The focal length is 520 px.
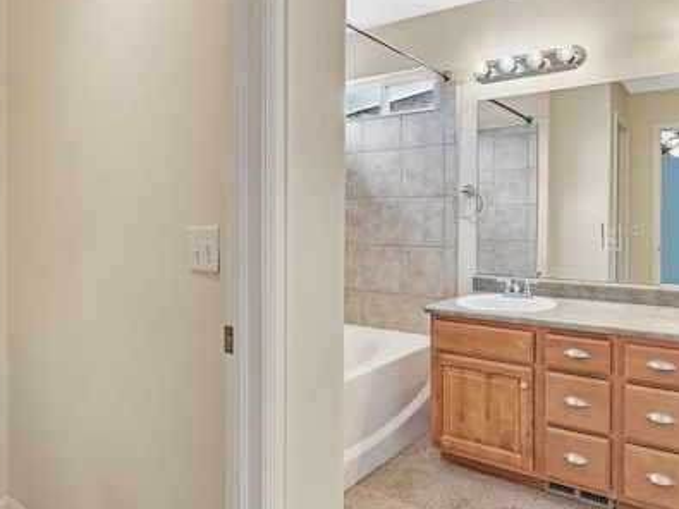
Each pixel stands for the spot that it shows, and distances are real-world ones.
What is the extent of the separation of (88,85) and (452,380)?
6.31 ft

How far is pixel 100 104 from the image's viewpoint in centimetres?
168

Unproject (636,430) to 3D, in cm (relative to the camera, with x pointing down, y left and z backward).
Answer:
(69, -117, -195)

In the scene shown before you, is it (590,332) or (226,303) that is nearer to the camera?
(226,303)

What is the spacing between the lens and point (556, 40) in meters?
2.61

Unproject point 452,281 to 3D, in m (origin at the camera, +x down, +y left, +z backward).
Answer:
(0.16, -0.69, -3.09)

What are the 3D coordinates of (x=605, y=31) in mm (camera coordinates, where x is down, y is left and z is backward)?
(-1138, -1361, -2428)

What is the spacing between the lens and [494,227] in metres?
2.94

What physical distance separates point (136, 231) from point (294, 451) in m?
0.78

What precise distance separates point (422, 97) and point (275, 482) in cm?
256

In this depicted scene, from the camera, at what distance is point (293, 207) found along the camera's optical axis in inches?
44.8

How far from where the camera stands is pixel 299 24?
3.71 ft

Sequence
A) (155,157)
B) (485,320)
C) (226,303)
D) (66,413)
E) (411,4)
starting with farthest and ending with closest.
(411,4) → (485,320) → (66,413) → (155,157) → (226,303)

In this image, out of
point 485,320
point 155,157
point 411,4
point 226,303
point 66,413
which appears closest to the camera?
point 226,303

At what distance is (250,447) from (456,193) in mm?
2222

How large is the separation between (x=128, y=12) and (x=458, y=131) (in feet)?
6.45

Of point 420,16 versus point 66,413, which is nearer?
point 66,413

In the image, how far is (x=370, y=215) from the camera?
3.45 metres

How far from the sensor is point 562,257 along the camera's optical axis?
271 centimetres

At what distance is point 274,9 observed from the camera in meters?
1.08

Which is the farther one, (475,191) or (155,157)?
(475,191)

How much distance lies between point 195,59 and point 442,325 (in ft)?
5.53

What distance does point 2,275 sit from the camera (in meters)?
2.22
